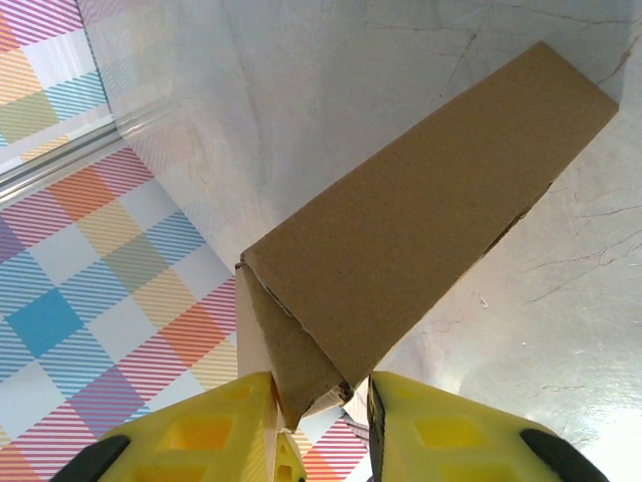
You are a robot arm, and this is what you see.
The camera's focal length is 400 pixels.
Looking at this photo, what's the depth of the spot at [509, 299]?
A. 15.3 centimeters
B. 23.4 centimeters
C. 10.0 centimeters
B
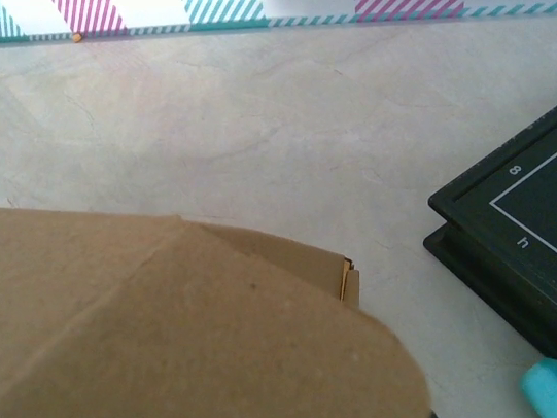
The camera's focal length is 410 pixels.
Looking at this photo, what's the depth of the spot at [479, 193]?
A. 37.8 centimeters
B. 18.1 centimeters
B
